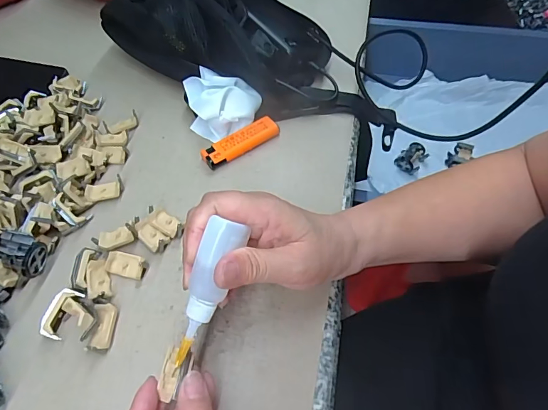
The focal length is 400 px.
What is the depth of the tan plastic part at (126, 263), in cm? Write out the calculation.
Opposite edges: (105, 260), (146, 270)
Actual size: about 3.4 cm
Size in the image = sqrt((146 - 105)^2 + (270 - 260)^2) = 42 px
Distance from the camera = focal length * actual size / size in the image = 400 * 3.4 / 42 = 32.4 cm
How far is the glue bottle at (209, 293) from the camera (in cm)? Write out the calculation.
Opposite edges: (232, 221), (175, 366)
Actual size: about 9.4 cm
Size in the image = sqrt((232 - 175)^2 + (366 - 221)^2) = 156 px
Distance from the camera = focal length * actual size / size in the image = 400 * 9.4 / 156 = 24.1 cm
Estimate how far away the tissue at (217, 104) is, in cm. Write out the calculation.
Opposite edges: (186, 101), (262, 101)
Actual size: about 8.1 cm
Size in the image = 262 - 186 = 76 px
Distance from the camera = focal length * actual size / size in the image = 400 * 8.1 / 76 = 42.6 cm
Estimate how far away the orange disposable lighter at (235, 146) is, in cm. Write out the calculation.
Opposite edges: (205, 161), (276, 123)
Actual size: about 8.1 cm
Size in the image = sqrt((276 - 205)^2 + (161 - 123)^2) = 81 px
Distance from the camera = focal length * actual size / size in the image = 400 * 8.1 / 81 = 40.0 cm
